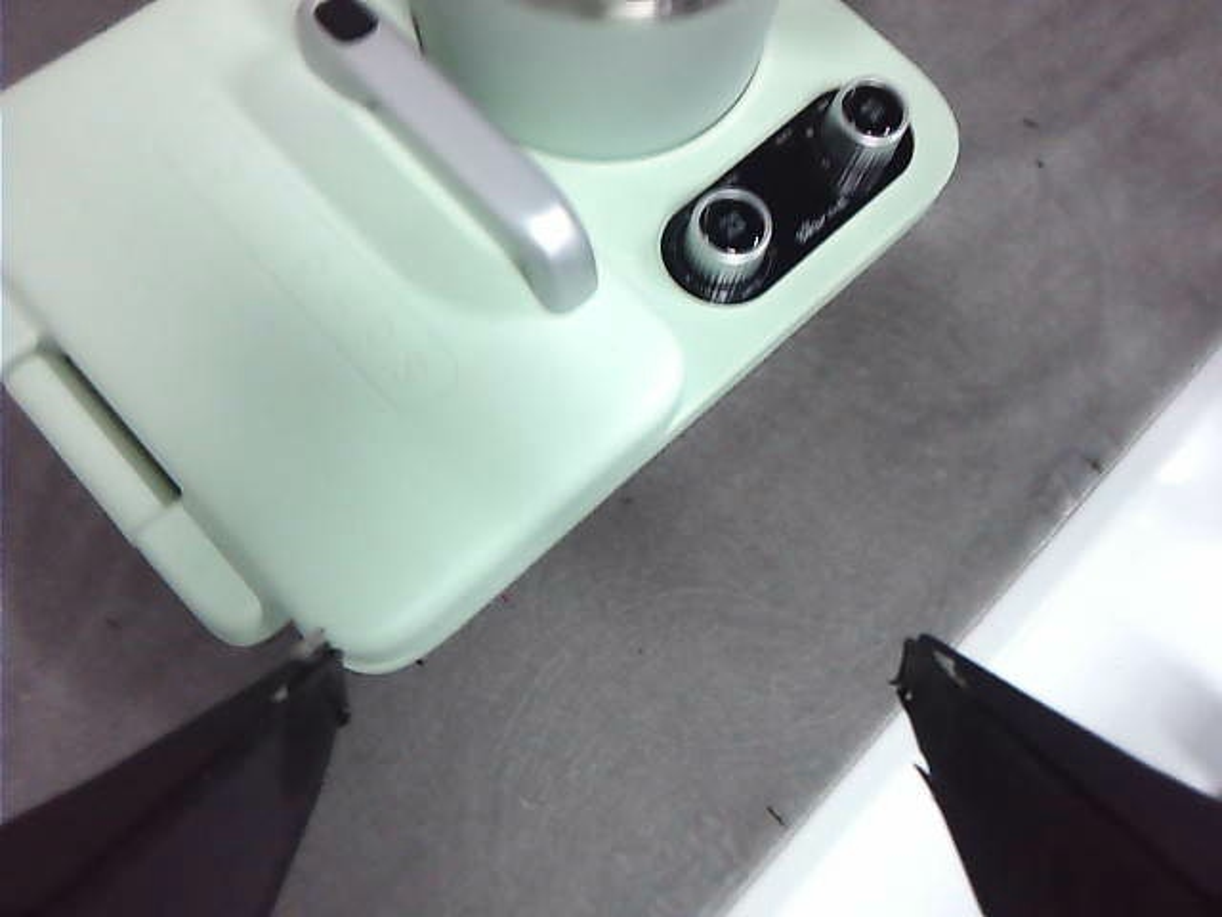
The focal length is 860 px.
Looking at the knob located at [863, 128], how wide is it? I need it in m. Around 0.033 meters.
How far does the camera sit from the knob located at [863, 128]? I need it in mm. Around 364 millimeters.
